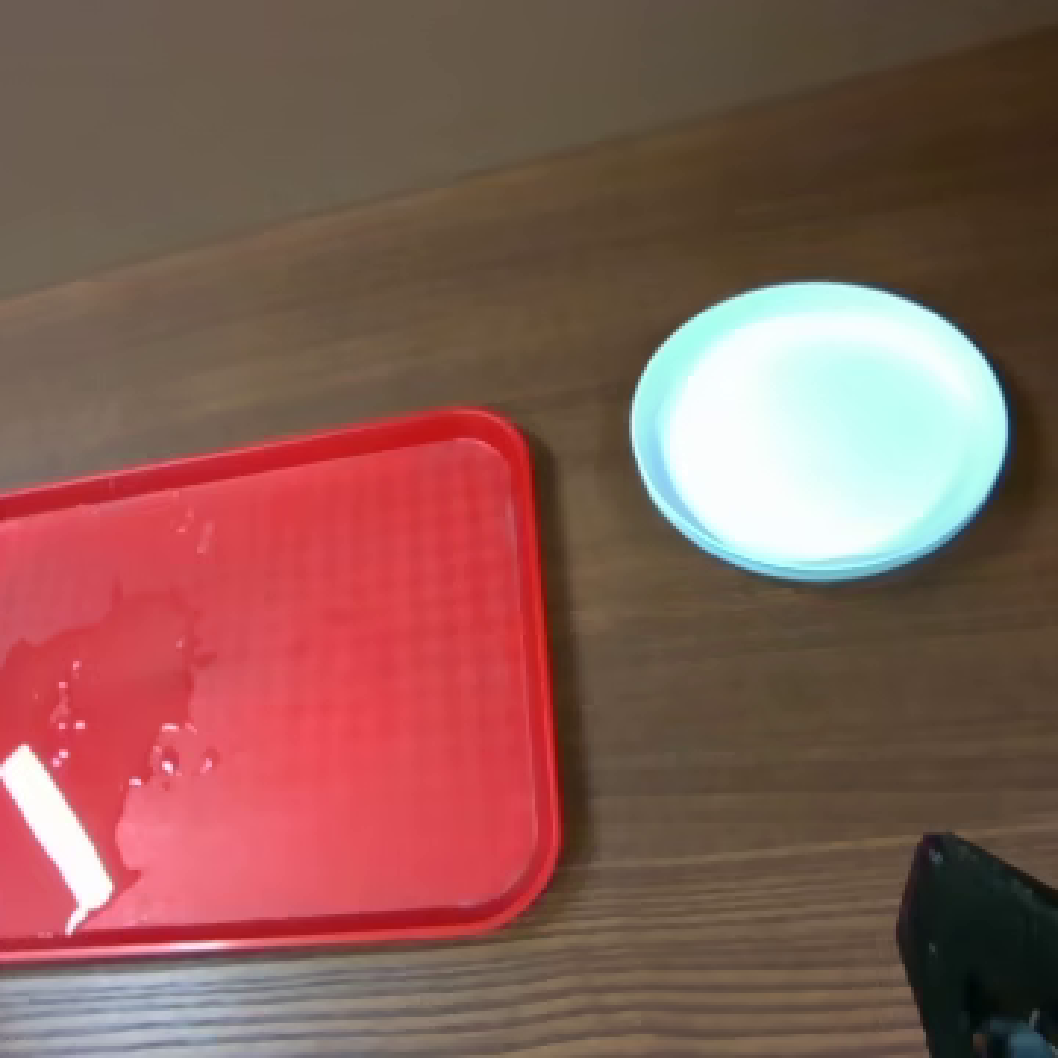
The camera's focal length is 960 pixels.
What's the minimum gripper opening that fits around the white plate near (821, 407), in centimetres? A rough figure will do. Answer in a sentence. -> The width across the white plate near (821, 407) works out to 18 cm.
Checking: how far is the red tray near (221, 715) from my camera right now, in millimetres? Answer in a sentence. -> The distance between the lens and the red tray near (221, 715) is 529 mm.
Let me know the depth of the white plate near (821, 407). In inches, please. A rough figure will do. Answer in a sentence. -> From the viewpoint of this photo, the white plate near (821, 407) is 21 in away.
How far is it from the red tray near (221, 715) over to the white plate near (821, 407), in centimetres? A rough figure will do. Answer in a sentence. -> Between the red tray near (221, 715) and the white plate near (821, 407), the distance is 37 cm.
